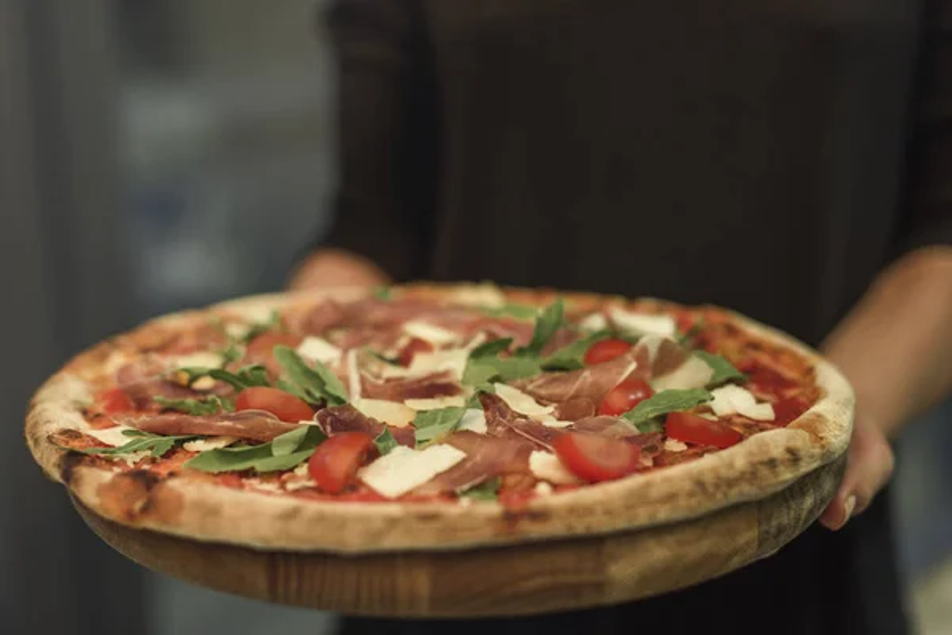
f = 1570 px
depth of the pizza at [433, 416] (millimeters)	580
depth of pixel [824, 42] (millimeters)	770
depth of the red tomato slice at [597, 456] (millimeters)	533
